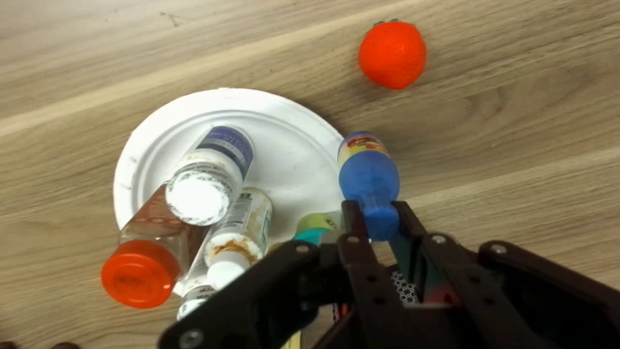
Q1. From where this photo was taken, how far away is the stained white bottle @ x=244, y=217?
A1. The camera is 26.1cm from the stained white bottle @ x=244, y=217.

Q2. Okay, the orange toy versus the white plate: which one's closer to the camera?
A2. It's the orange toy.

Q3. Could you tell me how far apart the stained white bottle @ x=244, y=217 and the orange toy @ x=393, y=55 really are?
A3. About 15.2cm apart.

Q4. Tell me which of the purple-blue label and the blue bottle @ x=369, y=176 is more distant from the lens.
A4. The purple-blue label.

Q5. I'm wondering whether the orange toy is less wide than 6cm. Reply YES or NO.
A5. YES

